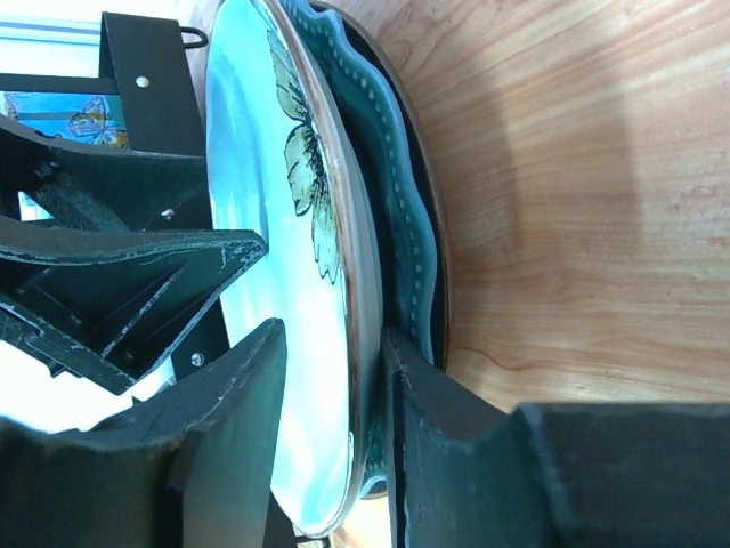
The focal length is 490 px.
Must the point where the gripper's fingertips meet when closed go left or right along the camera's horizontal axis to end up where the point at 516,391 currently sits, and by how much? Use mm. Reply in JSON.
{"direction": "right", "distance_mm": 59}

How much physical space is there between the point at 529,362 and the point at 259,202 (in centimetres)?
14.5

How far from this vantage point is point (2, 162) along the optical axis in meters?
0.21

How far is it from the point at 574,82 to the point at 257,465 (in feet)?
0.40

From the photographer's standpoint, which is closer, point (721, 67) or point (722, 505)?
point (722, 505)

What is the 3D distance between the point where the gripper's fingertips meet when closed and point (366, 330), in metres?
0.03

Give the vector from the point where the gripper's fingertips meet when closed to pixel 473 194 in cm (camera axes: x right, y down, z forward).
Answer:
(4.6, -4.3, 1.2)

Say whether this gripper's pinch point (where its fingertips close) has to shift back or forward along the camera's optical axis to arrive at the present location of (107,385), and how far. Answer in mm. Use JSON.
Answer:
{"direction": "forward", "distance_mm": 48}

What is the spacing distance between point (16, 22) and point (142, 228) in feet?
2.35

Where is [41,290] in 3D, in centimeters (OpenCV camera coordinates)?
(-11.6, 0.6, 17.1)

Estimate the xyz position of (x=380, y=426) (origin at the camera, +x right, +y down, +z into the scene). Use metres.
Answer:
(0.004, 0.040, 0.130)

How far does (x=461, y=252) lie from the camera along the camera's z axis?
17.0cm

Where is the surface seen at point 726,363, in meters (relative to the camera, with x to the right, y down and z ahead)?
(0.078, 0.019, 0.107)

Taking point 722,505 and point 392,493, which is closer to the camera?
point 722,505

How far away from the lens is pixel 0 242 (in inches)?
5.85

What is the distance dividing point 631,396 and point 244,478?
0.318 feet

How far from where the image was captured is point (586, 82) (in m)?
0.12

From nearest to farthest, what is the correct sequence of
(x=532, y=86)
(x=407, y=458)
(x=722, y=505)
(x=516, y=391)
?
(x=722, y=505) < (x=407, y=458) < (x=532, y=86) < (x=516, y=391)

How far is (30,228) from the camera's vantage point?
0.16m

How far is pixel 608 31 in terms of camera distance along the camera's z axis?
117 millimetres

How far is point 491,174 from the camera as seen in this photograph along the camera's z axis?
0.15 meters

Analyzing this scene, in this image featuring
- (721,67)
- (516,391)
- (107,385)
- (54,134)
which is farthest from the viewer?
(54,134)

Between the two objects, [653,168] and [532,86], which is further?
[532,86]

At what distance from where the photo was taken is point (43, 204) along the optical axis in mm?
231

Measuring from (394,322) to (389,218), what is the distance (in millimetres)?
30

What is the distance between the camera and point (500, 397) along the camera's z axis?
16.5 cm

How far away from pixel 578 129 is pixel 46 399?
875 mm
